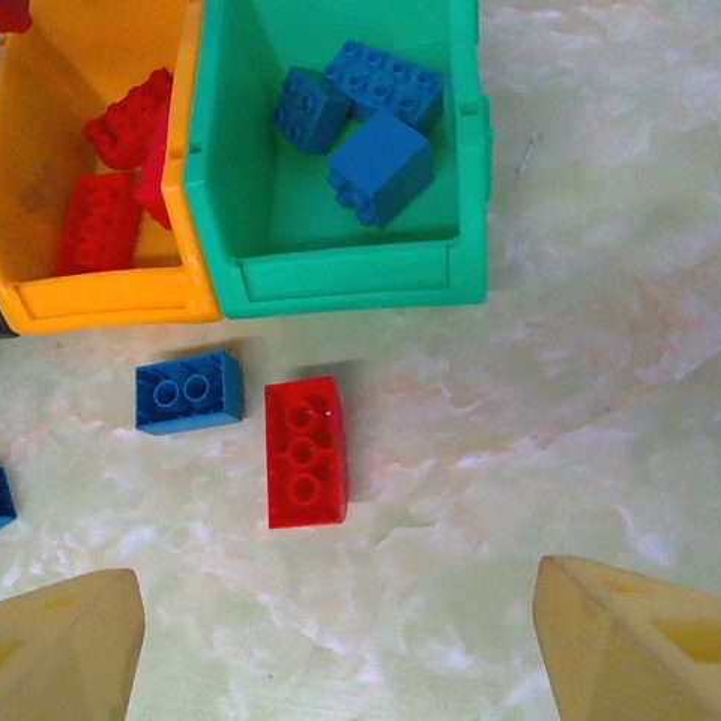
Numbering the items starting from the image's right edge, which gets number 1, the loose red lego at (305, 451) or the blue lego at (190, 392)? the loose red lego
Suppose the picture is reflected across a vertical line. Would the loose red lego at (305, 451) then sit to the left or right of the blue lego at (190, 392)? left
